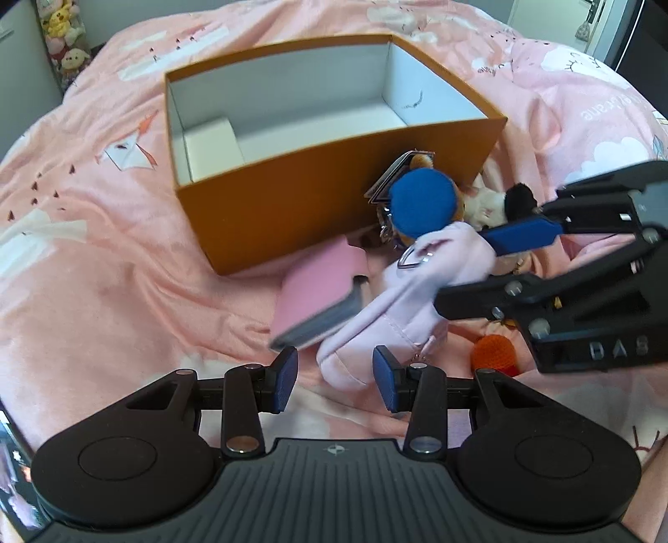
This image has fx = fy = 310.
The small white insert near <211, 144> farther than the open orange box near <317, 200> by (centimetres)? Round it.
Roughly 7 centimetres.
How far into the scene is the orange crocheted ball near <494, 352>, counting from the camera (centimetres)? Round it.
24 centimetres.
Given 30 centimetres, is the pink card holder near <322, 288> nearer the camera than that?
yes
Need to know the nearer one: the pale pink pouch near <422, 288> or the pink bed cover near <104, 267>.
The pale pink pouch.
Is it pixel <321, 285> or pixel <473, 213> that's farther from the camera?
Probably pixel <473, 213>.
The blue cap near <423, 200> or pixel <328, 38>, which one's closer?
The blue cap near <423, 200>, it seems.
